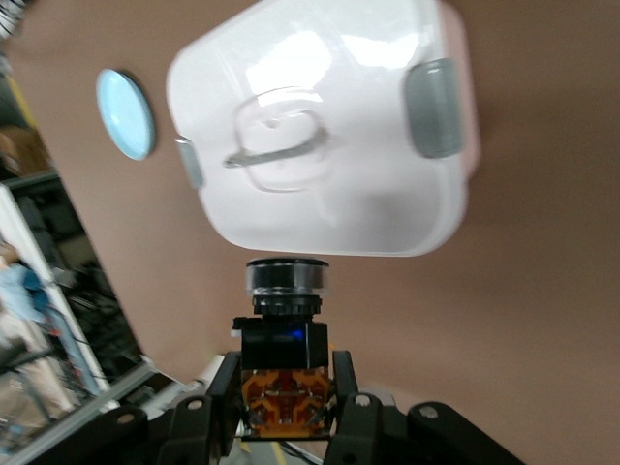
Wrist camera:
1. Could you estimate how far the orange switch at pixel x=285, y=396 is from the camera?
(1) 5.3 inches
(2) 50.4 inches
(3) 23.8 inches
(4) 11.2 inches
1
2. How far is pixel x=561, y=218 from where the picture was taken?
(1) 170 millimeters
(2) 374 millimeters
2
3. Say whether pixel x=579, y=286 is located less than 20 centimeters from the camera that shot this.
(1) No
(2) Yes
1
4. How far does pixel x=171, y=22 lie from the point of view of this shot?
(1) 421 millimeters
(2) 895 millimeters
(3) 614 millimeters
3
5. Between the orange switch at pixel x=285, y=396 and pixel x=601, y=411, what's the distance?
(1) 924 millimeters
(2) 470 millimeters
2
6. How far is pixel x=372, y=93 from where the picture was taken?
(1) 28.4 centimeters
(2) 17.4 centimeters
1
